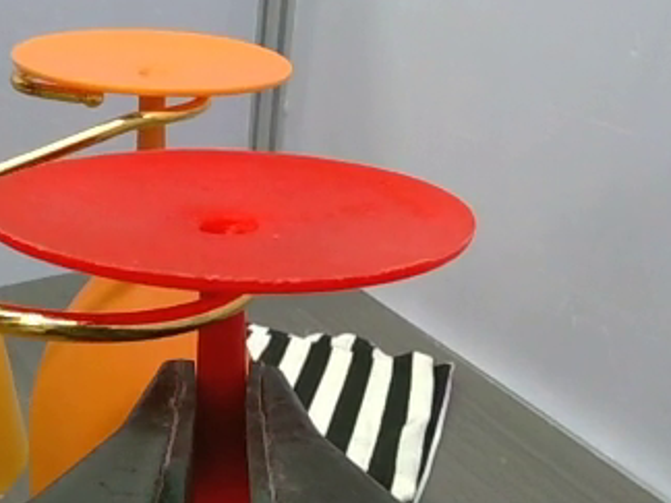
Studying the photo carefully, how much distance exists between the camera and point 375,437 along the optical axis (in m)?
0.609

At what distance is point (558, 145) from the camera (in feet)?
2.174

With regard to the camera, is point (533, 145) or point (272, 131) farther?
point (272, 131)

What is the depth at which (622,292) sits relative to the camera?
0.641m

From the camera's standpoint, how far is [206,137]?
91.9 cm

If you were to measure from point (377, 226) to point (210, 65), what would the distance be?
0.120m

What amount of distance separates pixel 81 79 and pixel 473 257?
58.3cm

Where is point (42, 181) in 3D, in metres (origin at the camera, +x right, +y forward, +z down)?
(-0.048, 0.129, -0.012)

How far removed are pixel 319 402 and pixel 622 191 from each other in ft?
0.906

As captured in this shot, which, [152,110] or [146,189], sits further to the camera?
[152,110]

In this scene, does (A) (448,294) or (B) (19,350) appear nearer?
(B) (19,350)

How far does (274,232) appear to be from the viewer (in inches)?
4.65

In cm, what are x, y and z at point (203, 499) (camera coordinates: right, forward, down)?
(-1.9, 11.4, 3.6)

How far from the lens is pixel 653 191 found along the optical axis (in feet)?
2.000

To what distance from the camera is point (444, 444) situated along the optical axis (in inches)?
24.91

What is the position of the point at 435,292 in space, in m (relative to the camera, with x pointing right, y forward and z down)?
(0.094, 0.794, 0.040)

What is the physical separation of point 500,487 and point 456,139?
30.7cm

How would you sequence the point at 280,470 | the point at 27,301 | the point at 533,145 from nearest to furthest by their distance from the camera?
the point at 280,470 < the point at 533,145 < the point at 27,301

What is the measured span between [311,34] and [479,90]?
23.7cm

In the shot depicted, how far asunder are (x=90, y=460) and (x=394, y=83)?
0.728 metres

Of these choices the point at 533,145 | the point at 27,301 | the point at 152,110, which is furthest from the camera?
the point at 27,301

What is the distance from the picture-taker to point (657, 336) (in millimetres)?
624

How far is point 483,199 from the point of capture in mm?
730
